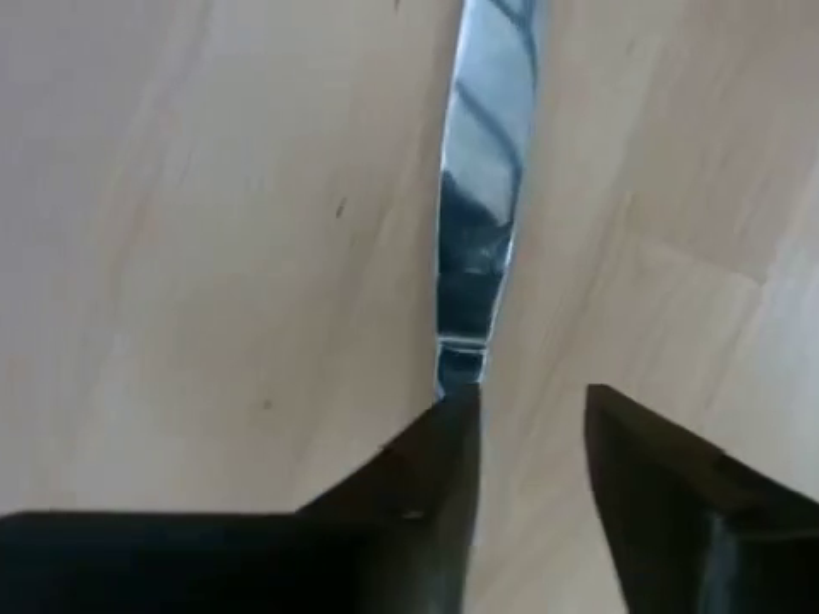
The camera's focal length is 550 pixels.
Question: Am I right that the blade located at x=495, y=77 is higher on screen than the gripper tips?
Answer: yep

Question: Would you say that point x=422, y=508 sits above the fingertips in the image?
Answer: nope

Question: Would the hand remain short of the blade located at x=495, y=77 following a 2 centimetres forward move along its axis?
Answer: yep

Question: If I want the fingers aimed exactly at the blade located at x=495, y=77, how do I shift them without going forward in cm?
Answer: 0.3 to the left, 6.3 up

